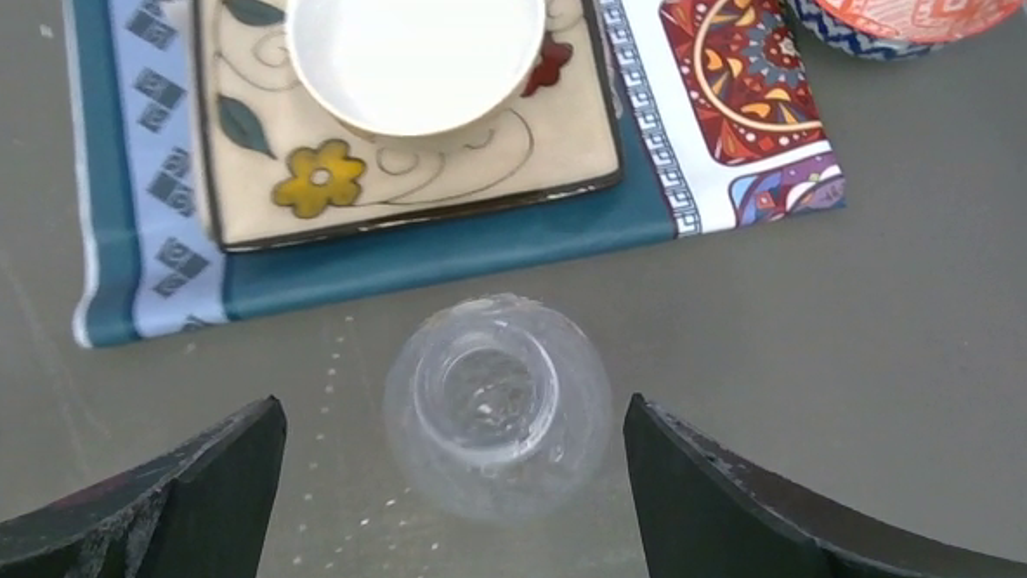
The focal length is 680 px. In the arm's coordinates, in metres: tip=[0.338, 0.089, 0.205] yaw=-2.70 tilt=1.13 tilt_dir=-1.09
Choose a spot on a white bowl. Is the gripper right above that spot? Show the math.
White bowl: at (415, 11)
Spot straight below the gripper: (495, 462)
Offset right in the image ≈ -0.033 m
Offset up in the image ≈ 0.206 m
Image right, in the arm's axes = (cos(yaw), sin(yaw)) = (cos(-2.70), sin(-2.70)) = (-0.904, -0.427)
Image up, in the arm's axes = (-sin(yaw), cos(yaw)) = (0.427, -0.904)
Move = offset right × image right + offset up × image up = -0.033 × (-0.904, -0.427) + 0.206 × (0.427, -0.904) = (0.118, -0.172) m
New position = tip + move = (0.338, 0.089) + (0.118, -0.172) = (0.456, -0.083) m
Length of the move = √(0.118² + (-0.172)²) = 0.209 m
Lined up (within 0.02 m)? 0.209 ≥ 0.02, so no
